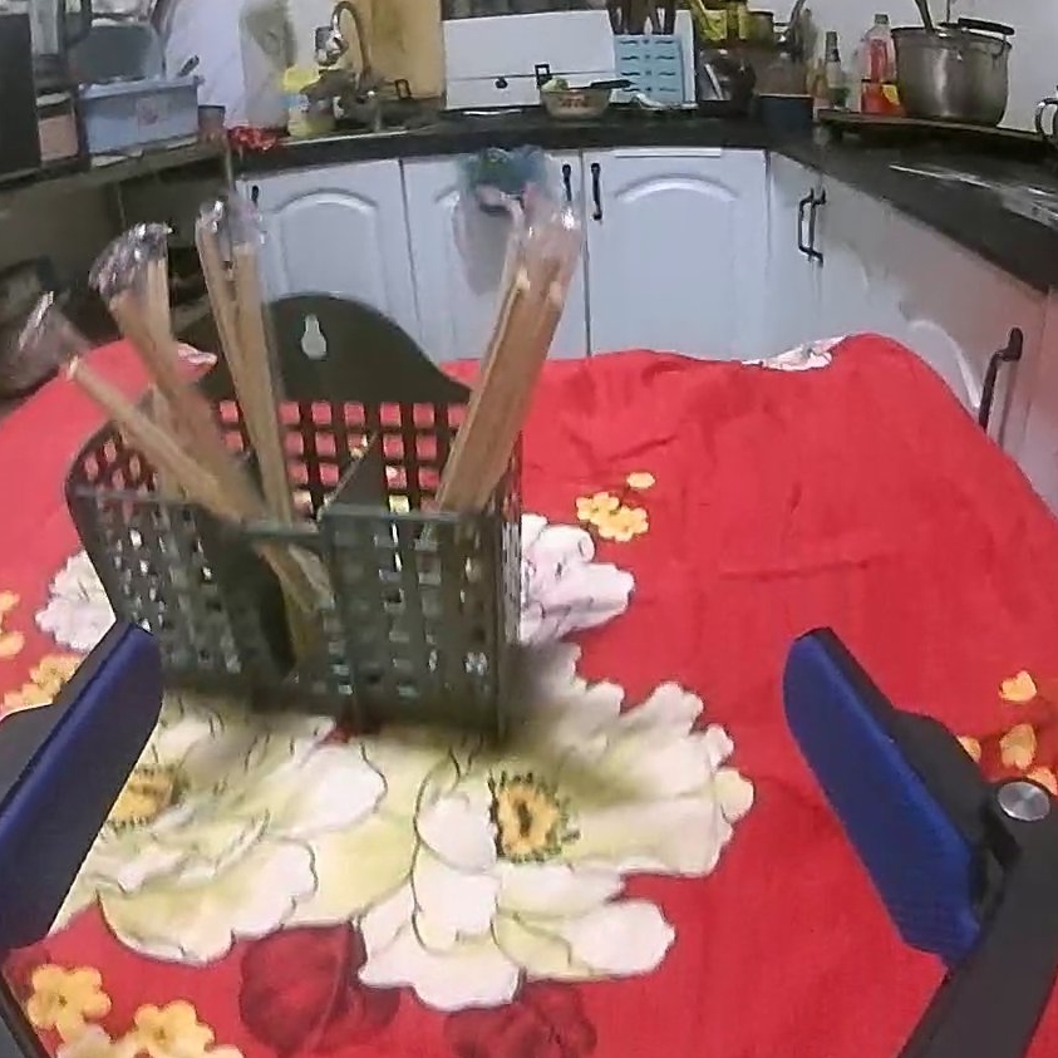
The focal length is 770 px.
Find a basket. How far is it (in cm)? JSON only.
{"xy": [419, 626], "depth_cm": 27.5}
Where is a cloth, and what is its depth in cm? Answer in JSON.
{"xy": [594, 972], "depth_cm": 18.8}
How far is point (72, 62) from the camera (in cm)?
132.7
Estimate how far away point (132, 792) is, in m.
0.257
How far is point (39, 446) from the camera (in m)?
0.568
